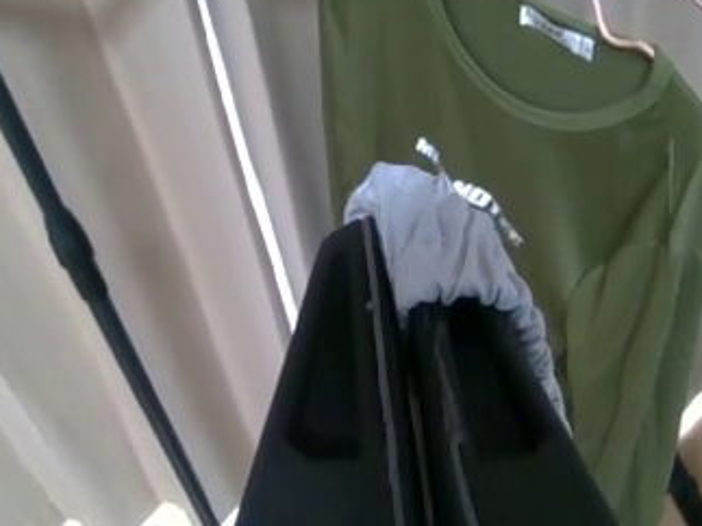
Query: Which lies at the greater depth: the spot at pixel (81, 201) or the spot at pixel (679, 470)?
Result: The farther one is the spot at pixel (679, 470).
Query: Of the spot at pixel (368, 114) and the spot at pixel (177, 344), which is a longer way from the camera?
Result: The spot at pixel (177, 344) sits farther back.
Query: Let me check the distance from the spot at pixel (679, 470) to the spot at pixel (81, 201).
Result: Estimated: 103.7 cm.
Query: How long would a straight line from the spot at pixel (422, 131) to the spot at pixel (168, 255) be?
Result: Roughly 41.8 cm.
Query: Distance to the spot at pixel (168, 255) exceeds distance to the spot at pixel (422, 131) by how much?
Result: It's 26.5 cm farther away.
